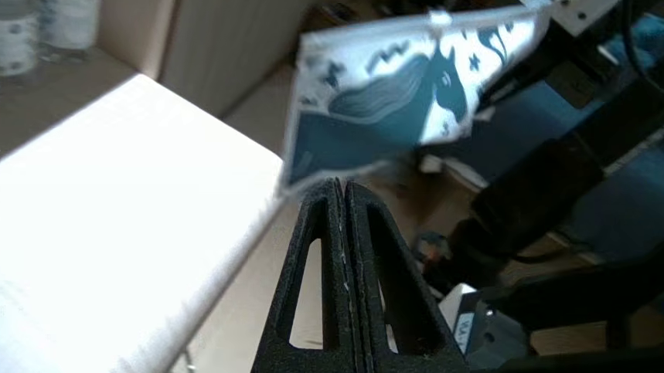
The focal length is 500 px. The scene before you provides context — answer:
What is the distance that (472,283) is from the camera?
705 mm

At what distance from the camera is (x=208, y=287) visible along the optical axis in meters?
0.41

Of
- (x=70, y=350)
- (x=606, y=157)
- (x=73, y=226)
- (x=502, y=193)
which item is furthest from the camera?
(x=502, y=193)

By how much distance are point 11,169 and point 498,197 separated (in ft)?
1.78

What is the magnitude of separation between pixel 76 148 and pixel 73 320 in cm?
17.4

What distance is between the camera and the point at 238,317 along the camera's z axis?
4.121ft

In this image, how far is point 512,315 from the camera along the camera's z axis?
36.2cm

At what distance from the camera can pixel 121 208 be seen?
0.42 metres

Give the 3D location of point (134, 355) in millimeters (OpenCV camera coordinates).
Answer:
(-140, 120, 340)

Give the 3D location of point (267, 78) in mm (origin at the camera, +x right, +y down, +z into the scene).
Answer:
(-261, -436, 2054)

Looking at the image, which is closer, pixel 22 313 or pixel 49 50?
pixel 22 313

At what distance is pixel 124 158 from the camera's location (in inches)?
18.01

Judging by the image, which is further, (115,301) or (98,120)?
(98,120)

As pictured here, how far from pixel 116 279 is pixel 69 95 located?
0.22 m

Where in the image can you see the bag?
(390, 95)

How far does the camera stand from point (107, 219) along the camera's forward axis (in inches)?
15.89

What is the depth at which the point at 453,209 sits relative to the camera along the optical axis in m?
1.69

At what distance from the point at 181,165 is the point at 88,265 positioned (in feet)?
0.47
